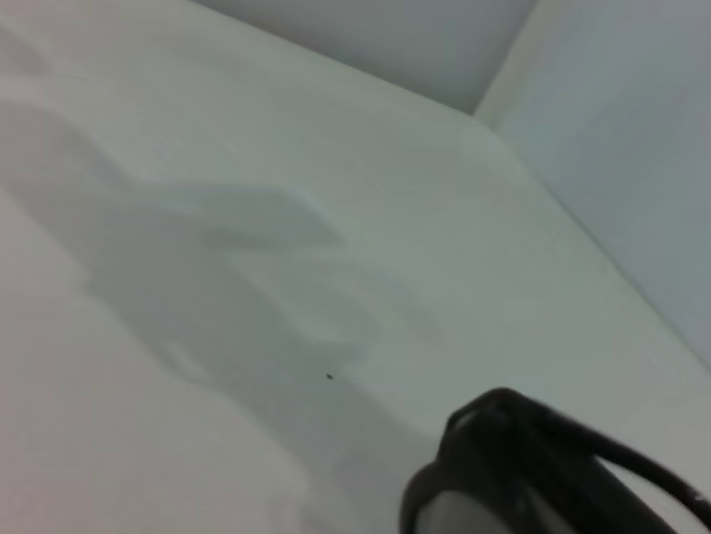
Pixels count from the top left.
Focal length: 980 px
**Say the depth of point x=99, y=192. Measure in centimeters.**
Around 37.8 cm.

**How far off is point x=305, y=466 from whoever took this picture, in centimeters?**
I'd say 29.9 cm.

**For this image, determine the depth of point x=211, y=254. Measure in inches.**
Roughly 14.9 in from the viewpoint.

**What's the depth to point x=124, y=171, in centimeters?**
Depth: 40.2 cm.

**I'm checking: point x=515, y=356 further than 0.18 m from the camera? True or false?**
true

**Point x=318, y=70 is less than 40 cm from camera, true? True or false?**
false

